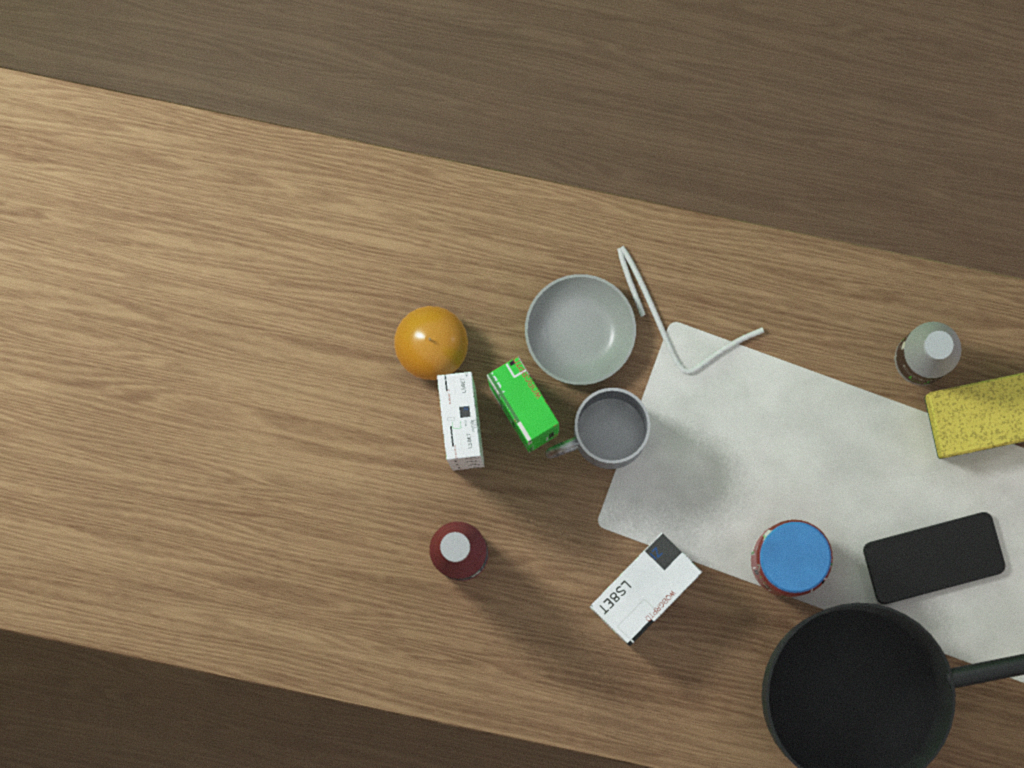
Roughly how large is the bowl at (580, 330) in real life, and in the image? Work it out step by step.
Real span ≈ 12.1 cm
Edges: (580, 274), (580, 384)
Span in the image = 384 - 274 = 110 px
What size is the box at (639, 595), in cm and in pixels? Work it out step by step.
Real span ≈ 11.2 cm
Edges: (609, 627), (682, 552)
Span in the image = sqrt((682 - 609)^2 + (627 - 552)^2) = 105 px
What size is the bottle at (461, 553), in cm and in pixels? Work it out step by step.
Real span ≈ 6.4 cm
Edges: (438, 530), (480, 572)
Span in the image = sqrt((480 - 438)^2 + (572 - 530)^2) = 59 px
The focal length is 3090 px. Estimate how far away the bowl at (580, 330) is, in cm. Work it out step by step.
Depth = focal length * real span / span in the image = 3090 * 12.1 / 110 = 339.9 cm
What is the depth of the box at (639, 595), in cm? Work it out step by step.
Depth = focal length * real span / span in the image = 3090 * 11.2 / 105 = 329.6 cm
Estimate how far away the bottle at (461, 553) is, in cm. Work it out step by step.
Depth = focal length * real span / span in the image = 3090 * 6.4 / 59 = 335.2 cm
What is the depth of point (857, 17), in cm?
415.7
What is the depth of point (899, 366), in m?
3.379
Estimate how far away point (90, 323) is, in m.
3.422
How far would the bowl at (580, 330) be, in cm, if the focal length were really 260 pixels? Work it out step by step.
Depth = focal length * real span / span in the image = 260 * 12.1 / 110 = 28.6 cm
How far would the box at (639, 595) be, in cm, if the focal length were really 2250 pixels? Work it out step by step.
Depth = focal length * real span / span in the image = 2250 * 11.2 / 105 = 240.0 cm
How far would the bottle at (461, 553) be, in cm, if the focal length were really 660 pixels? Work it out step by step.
Depth = focal length * real span / span in the image = 660 * 6.4 / 59 = 71.6 cm
